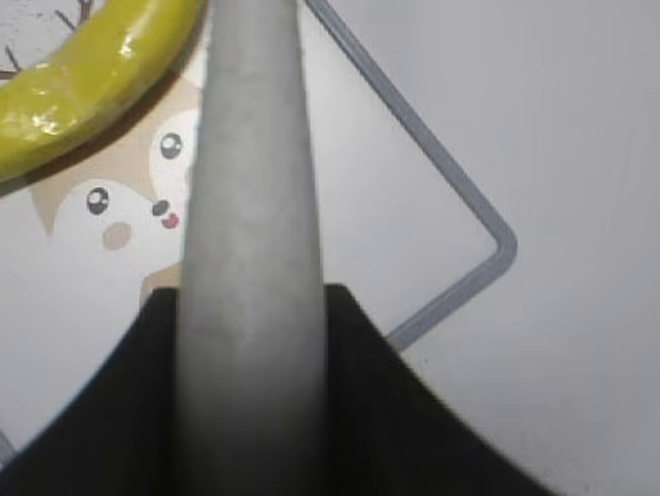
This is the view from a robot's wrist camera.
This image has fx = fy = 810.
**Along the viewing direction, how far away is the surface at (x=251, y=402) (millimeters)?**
90 mm.

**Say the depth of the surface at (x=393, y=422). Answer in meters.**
0.084 m.

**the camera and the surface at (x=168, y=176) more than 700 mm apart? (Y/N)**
N.

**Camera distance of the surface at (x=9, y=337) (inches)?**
13.1 in.

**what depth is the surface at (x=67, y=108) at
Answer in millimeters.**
306 mm.

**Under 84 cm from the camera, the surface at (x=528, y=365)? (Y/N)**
Y.

